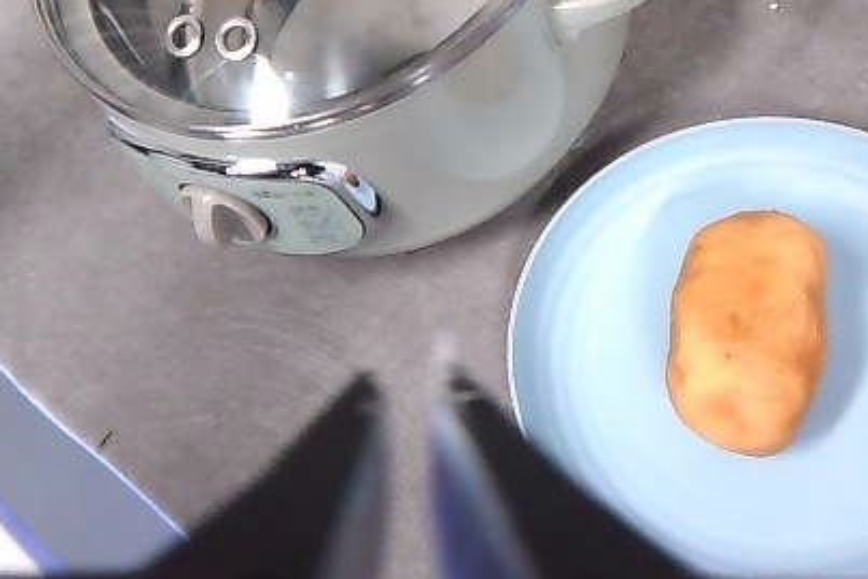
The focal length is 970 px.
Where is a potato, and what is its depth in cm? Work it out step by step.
Position in the image: (748, 323)
Opposite edges: (747, 212), (747, 453)
Apparent size = 453 - 212 = 241 px
Actual size: about 9.0 cm
Distance from the camera = focal length * actual size / apparent size = 970 * 9.0 / 241 = 36.2 cm
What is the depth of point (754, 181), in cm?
42.0
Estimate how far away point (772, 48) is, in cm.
45.5
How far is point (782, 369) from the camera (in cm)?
34.2
